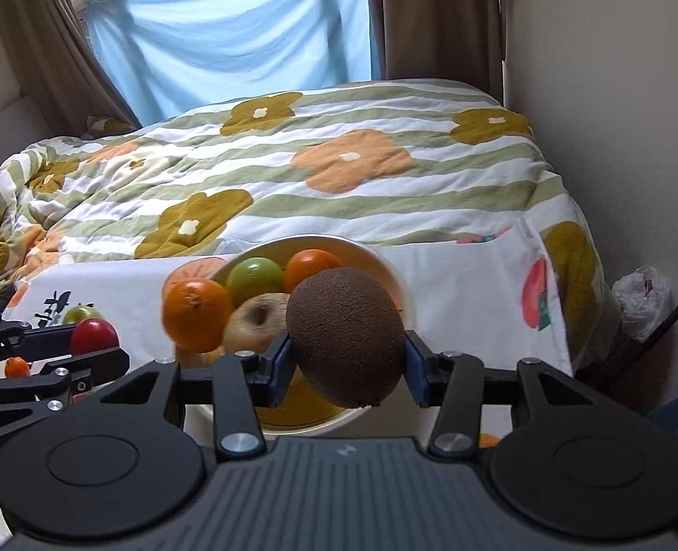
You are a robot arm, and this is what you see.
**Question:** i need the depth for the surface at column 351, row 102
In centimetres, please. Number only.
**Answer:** 104.2

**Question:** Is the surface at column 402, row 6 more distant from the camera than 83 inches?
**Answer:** no

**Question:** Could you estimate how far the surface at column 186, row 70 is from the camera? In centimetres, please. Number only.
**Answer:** 135.4

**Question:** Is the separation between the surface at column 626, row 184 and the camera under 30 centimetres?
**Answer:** no

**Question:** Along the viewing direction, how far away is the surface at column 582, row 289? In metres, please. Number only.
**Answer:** 0.498

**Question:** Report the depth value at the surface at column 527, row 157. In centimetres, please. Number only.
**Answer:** 69.6

